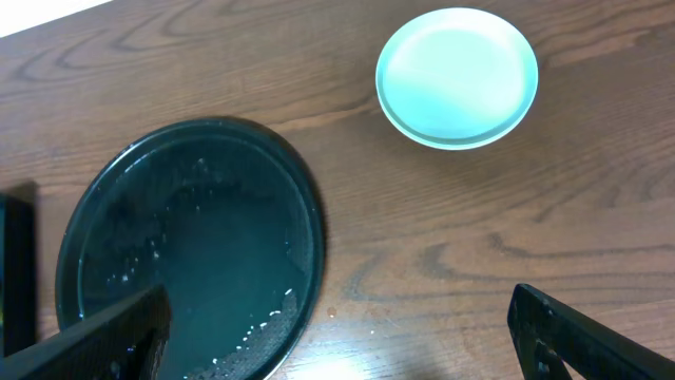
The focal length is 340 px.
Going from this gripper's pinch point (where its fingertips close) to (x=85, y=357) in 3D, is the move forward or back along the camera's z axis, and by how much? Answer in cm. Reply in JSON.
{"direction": "back", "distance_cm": 3.0}

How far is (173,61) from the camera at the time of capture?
53.1cm

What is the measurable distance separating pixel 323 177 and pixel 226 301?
19.0 cm

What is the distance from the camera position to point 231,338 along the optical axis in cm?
39.6

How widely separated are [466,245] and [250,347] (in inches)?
10.63

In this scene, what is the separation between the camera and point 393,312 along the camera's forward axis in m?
0.375

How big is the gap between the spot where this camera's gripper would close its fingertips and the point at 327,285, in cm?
31.1

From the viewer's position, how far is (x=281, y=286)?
0.400 m

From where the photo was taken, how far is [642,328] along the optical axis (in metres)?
0.328

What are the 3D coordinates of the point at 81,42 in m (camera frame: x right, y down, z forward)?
(-0.433, -0.250, 0.580)

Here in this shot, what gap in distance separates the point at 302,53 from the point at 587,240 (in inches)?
16.55

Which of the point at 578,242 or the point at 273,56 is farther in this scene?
the point at 273,56

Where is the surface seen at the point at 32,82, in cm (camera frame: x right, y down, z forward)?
(-51.5, -18.0, 57.8)

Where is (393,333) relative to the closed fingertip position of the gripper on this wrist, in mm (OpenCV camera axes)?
(65, 122, 275)

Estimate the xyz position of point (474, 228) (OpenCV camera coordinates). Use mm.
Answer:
(156, 45, 382)

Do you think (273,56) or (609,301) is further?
(273,56)

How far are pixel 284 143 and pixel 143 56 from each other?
296 millimetres

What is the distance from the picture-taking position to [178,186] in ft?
1.520

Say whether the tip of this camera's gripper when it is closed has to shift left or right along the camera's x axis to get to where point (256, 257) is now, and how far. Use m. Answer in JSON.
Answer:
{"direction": "left", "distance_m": 0.094}

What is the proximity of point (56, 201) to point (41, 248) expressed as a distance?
70mm

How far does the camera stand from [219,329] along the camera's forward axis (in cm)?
40.1

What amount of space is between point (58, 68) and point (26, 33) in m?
0.120

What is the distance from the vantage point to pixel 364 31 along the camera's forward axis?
0.479 meters

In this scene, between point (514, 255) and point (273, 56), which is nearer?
point (514, 255)

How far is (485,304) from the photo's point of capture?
35.9cm
